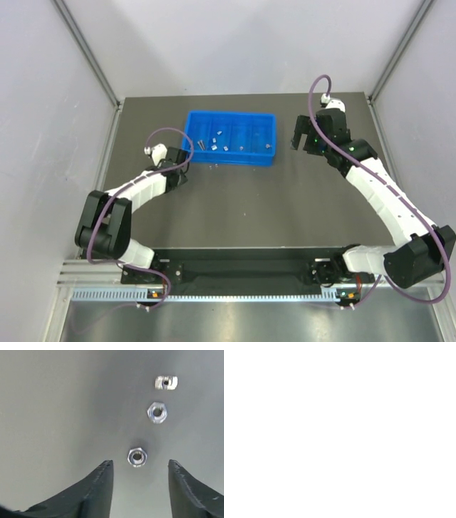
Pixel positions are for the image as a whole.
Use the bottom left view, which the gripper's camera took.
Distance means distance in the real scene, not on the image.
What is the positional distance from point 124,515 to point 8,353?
0.14 meters

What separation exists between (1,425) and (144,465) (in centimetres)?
10.7

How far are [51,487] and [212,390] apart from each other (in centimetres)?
14.0

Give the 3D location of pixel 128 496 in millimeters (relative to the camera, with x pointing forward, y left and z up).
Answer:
(176, -13, -48)

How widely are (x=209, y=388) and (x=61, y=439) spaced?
11.3 centimetres

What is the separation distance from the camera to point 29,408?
0.17m

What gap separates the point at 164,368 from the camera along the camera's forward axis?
156 millimetres

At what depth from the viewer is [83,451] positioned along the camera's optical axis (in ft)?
0.56

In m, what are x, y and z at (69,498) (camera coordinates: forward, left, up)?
(0.087, 0.016, -0.024)

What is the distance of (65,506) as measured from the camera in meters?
0.08

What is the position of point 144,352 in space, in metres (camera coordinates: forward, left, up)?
(0.154, -0.022, 0.056)

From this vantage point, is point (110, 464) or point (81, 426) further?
point (81, 426)

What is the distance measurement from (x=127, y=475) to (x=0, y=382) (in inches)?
4.38

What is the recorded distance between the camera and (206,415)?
6.31 inches

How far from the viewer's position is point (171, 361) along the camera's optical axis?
155mm

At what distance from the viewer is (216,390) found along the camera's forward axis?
156 millimetres

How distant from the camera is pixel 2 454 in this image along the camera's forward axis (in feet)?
0.57

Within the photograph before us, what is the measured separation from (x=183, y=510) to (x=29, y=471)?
124mm

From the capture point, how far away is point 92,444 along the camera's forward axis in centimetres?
17.0

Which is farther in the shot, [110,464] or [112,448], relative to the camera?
[112,448]
